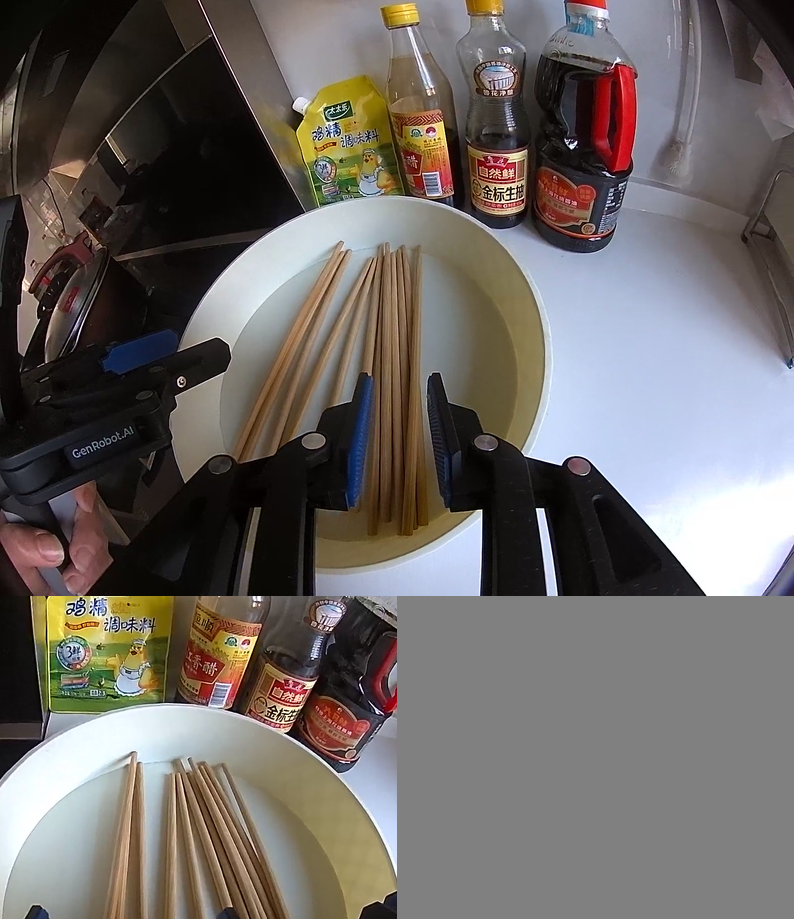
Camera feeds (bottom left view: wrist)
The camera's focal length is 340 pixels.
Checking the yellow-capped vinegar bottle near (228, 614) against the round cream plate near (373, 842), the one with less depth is the round cream plate.
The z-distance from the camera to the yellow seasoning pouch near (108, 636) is 32.2cm.
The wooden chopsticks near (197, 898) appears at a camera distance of 21.7cm.
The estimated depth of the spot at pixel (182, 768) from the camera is 29.2cm.
